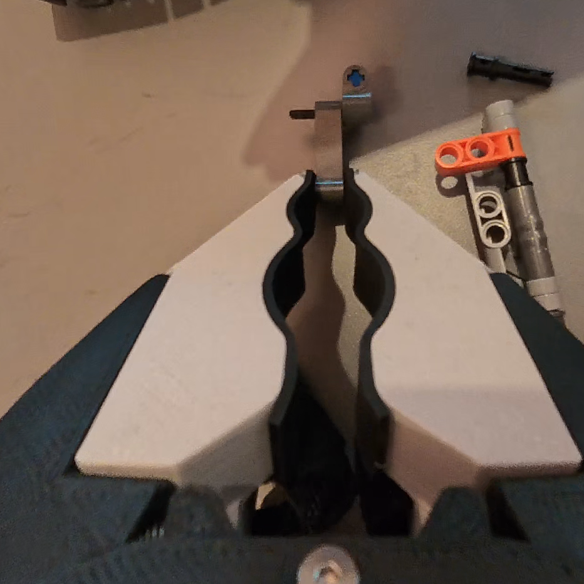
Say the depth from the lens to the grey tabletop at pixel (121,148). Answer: Somewhere near 173 mm.
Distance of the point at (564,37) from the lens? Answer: The depth is 135 mm.
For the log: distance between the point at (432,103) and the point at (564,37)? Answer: Somewhere around 43 mm.
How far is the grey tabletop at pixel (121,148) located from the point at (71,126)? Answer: The distance is about 22 mm.
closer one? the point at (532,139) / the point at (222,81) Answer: Going with the point at (532,139).
